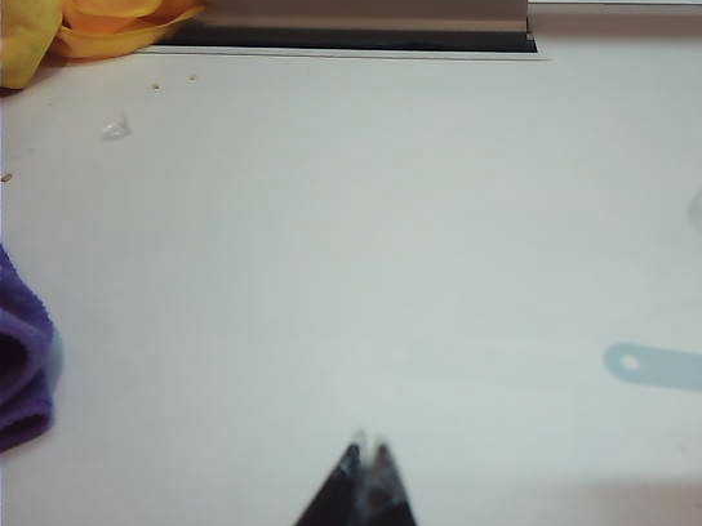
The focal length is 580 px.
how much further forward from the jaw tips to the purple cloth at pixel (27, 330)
Approx. 0.121 meters
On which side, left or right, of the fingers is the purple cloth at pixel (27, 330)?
Left
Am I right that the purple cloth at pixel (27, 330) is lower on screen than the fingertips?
No
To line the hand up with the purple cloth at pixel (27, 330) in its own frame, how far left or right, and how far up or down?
Left by 0.151 meters, down by 0.069 meters
